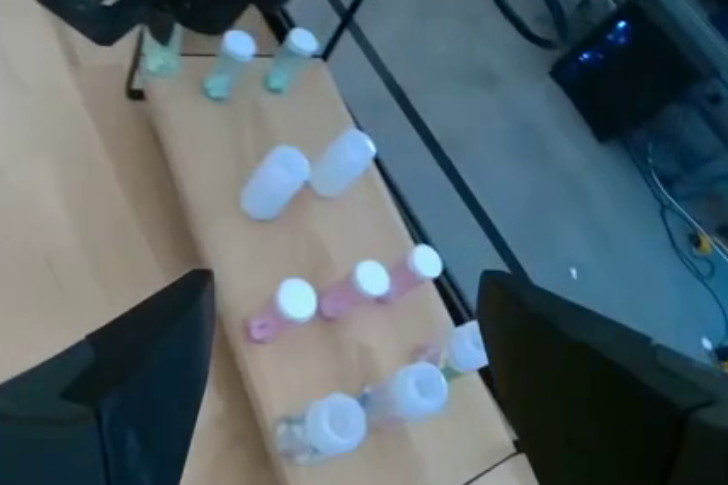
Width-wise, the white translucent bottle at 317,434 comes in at 33mm.
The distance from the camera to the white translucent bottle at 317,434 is 319mm.
